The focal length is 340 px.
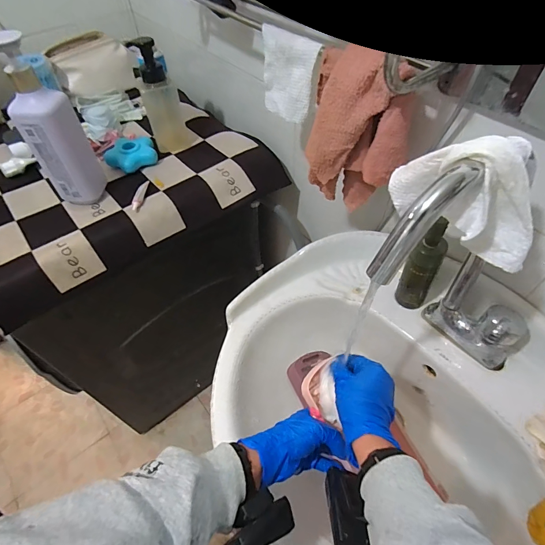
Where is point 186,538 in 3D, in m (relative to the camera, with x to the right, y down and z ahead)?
(-0.069, 0.213, 0.276)

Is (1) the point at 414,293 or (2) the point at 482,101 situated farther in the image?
(1) the point at 414,293

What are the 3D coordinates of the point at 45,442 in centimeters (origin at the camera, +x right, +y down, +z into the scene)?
(-76.4, 57.3, 115.9)

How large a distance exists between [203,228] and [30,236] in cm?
30.6

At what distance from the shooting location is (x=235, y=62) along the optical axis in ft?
2.61

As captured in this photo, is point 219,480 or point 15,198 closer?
point 219,480

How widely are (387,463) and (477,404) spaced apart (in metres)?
0.25

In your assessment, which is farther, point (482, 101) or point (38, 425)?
point (38, 425)

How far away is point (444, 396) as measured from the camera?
52.6cm

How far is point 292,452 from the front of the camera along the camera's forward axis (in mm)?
391

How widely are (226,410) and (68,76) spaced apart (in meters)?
0.84

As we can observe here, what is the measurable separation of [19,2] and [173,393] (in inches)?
44.71

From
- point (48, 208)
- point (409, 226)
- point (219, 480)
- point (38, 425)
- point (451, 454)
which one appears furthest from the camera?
point (38, 425)

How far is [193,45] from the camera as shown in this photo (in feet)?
2.69

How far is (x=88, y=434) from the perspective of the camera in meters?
1.17

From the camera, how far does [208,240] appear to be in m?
0.78

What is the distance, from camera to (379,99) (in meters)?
0.39

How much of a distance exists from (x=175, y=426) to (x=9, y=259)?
81.2 centimetres

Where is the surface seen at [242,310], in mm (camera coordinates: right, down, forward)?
(-50, 64, 581)

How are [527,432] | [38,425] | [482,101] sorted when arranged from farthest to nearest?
[38,425]
[527,432]
[482,101]

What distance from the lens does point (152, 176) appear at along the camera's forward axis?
27.13 inches

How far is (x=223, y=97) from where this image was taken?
2.871 ft

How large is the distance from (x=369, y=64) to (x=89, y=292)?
0.58 metres
